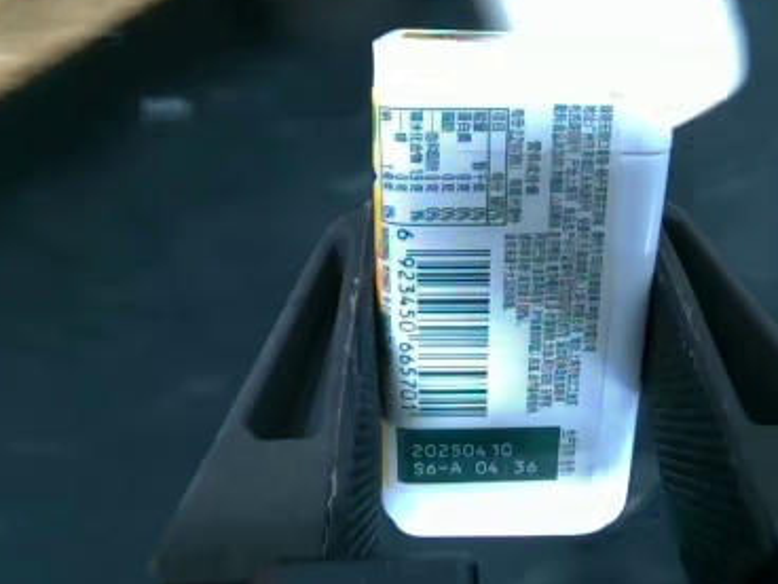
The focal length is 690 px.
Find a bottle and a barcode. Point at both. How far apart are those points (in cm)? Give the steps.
Bottle: pixel (529, 113), depth ≈ 9.0 cm
Barcode: pixel (449, 335), depth ≈ 10.0 cm
Offset in the image plane ≈ 3.2 cm
Depth offset = 10.0 − 9.0 = 1.0 cm
Straight-line distance = √(offset in the image plane² + depth offset²) = √(3.2² + 1.0²) = 3.4 cm
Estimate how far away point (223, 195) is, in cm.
19.2
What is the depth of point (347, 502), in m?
0.08
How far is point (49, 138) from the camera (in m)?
0.18
